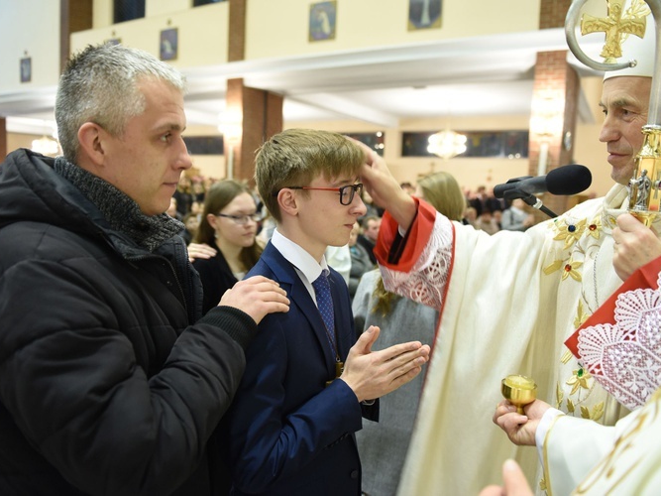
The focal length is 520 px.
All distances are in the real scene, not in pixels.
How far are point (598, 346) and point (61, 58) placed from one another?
574 inches

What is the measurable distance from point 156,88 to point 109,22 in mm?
13237

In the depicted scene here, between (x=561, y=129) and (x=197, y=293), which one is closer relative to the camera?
(x=197, y=293)

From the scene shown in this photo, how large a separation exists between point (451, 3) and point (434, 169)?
30.2 feet

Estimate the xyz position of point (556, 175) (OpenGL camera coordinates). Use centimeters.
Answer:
(62, 20, -145)

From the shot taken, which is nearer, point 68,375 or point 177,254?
point 68,375

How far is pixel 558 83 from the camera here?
7.53 meters

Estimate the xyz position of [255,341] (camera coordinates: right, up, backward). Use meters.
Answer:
(-0.18, -0.23, -1.27)

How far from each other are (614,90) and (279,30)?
29.3 ft

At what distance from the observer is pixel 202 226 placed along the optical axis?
3.29 m

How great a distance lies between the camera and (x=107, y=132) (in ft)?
3.66

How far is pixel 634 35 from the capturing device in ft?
4.68

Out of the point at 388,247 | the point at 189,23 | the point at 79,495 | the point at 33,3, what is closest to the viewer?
the point at 79,495

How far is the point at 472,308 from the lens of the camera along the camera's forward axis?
5.51 feet

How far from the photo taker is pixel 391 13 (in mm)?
8441

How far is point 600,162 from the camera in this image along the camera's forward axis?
15137mm

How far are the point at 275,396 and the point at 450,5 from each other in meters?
8.06

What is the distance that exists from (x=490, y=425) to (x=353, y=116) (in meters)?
13.8

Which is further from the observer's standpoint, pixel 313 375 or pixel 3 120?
pixel 3 120

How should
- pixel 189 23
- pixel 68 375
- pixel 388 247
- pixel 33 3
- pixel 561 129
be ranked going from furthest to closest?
pixel 33 3 → pixel 189 23 → pixel 561 129 → pixel 388 247 → pixel 68 375

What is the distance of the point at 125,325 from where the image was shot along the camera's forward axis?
102 centimetres

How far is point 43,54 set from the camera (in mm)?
13267

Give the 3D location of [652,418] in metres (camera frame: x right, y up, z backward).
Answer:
(0.42, -0.22, -0.69)
